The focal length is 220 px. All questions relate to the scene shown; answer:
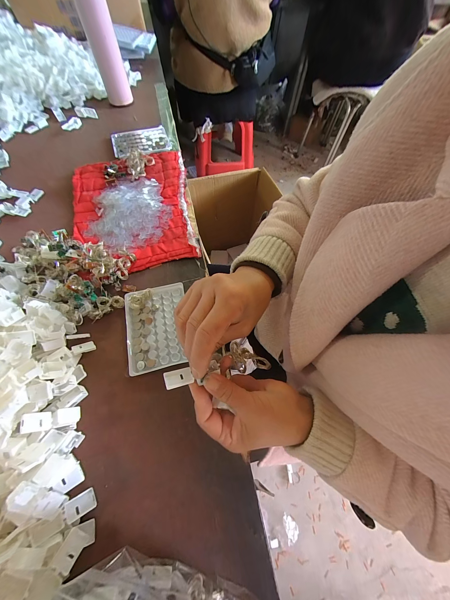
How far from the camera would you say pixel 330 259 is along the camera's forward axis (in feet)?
0.657

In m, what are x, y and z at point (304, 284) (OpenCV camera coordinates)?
(0.082, -0.016, 0.227)

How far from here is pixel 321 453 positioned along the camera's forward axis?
218mm

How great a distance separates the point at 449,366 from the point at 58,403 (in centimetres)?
39.2

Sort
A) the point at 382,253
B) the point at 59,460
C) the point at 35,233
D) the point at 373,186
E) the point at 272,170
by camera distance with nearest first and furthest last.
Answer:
the point at 382,253
the point at 373,186
the point at 59,460
the point at 35,233
the point at 272,170

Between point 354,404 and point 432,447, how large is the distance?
5.8 centimetres

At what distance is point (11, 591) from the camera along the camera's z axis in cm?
18.6

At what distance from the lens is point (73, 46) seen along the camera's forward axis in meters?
0.690

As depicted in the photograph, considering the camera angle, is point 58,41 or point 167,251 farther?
point 58,41

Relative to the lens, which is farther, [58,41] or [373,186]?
[58,41]

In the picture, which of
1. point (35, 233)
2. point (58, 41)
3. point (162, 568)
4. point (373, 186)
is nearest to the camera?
point (373, 186)

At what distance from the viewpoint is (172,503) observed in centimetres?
25.0

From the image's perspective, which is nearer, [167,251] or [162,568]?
[162,568]

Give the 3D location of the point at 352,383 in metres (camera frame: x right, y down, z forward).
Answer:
(0.121, 0.079, 0.208)

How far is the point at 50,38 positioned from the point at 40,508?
3.620ft

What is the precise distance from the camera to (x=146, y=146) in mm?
522

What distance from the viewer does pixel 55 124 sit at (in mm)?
585

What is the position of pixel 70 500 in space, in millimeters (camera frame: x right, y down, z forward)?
(-167, 217, 239)

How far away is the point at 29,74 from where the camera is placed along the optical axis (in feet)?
1.894

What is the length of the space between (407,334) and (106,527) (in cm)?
35.6

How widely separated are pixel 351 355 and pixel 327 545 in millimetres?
1001

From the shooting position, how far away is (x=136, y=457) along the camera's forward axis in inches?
10.52

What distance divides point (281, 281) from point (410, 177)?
0.142 metres
